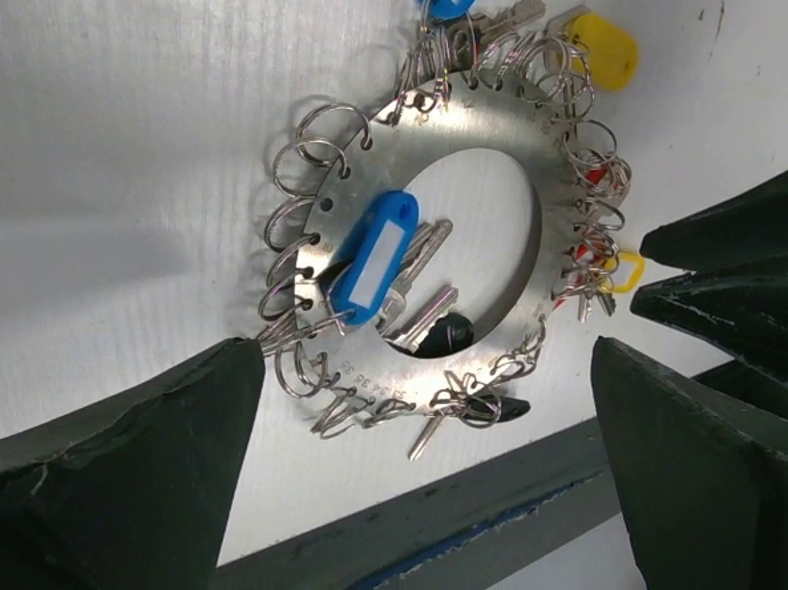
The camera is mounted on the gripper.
Is the yellow tag located at (x=614, y=51) positioned to the left or right of the gripper in this frame?
A. left B. right

B.

Quick sanity check: is the blue-tagged key located at (x=384, y=231) closer than 100 millimetres to the end effector tips?
A. Yes B. No

A.

Check the distance from my fingertips to the silver key located at (x=407, y=338).
A. 43 millimetres B. 92 millimetres

B.

How far in front of the tool tip does the yellow tag located at (x=614, y=51) sit along the gripper's pointing direction, ignoring sideways offset?
A. 149 millimetres B. 209 millimetres C. 294 millimetres D. 414 millimetres

A.

